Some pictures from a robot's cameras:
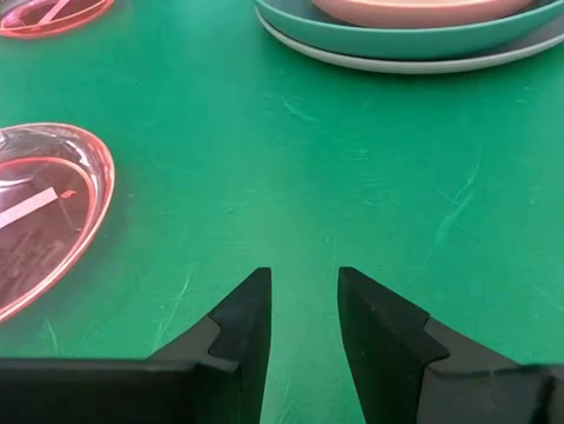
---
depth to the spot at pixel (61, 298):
17 cm
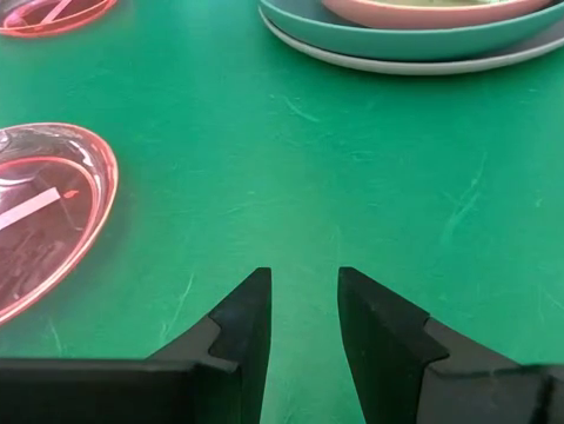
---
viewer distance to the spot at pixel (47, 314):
16 cm
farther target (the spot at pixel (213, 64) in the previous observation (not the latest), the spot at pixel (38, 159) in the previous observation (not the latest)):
The spot at pixel (213, 64) in the previous observation (not the latest)
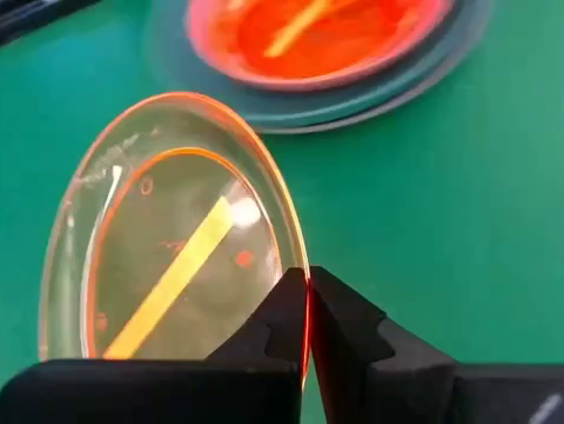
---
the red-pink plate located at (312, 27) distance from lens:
31 cm
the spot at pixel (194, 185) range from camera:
15 cm
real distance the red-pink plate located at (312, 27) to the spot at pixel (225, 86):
9 cm
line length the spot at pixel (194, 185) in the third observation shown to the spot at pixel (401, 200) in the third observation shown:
14 cm
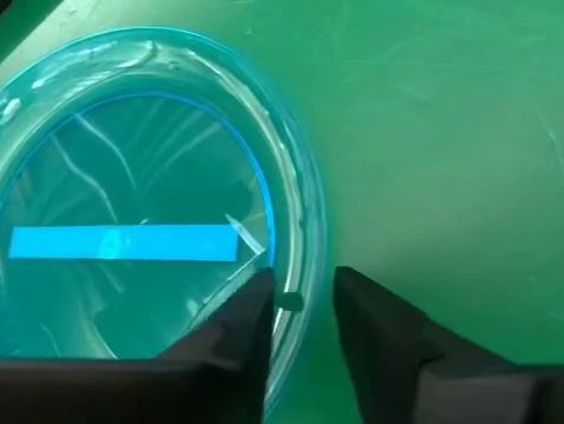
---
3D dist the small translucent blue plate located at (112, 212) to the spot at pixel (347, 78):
9 cm
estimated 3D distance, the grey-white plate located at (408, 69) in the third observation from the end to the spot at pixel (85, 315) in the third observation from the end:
22 cm
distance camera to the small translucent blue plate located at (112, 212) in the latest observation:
13 cm
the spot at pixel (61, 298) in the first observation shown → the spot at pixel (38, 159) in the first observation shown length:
11 cm
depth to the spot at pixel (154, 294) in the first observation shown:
17 cm
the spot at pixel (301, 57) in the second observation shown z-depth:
29 cm
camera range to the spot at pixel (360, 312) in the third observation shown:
8 cm
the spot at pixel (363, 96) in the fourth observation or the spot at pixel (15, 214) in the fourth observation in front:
The spot at pixel (363, 96) in the fourth observation
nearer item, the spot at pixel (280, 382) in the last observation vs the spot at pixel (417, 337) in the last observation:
The spot at pixel (417, 337) in the last observation
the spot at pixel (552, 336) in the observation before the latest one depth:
19 cm
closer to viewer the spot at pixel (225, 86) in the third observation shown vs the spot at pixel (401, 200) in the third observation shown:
The spot at pixel (401, 200) in the third observation shown
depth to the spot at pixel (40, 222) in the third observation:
29 cm
